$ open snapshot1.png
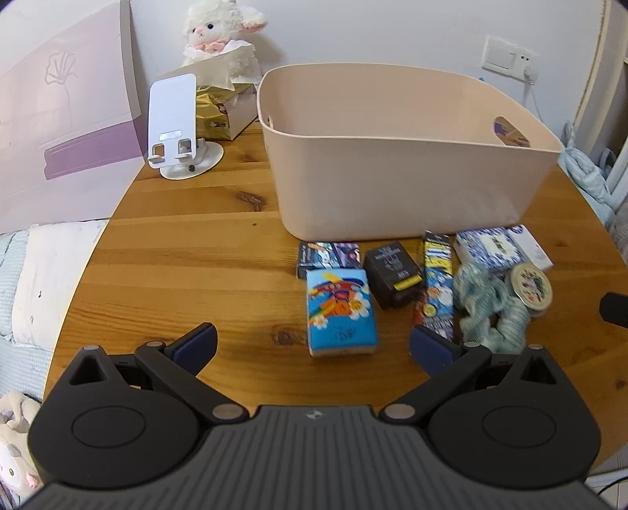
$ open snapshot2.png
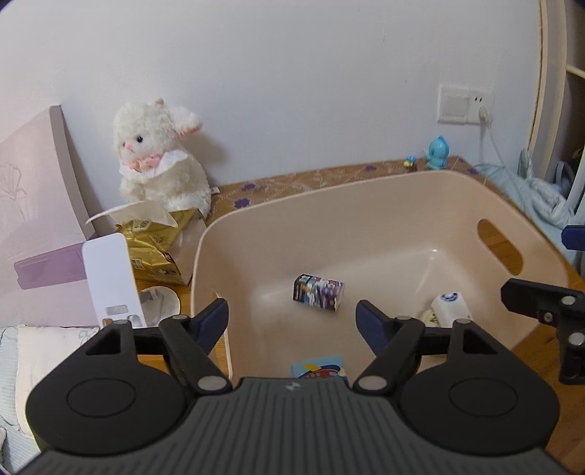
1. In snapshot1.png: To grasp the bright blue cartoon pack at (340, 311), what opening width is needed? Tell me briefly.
About 0.05m across.
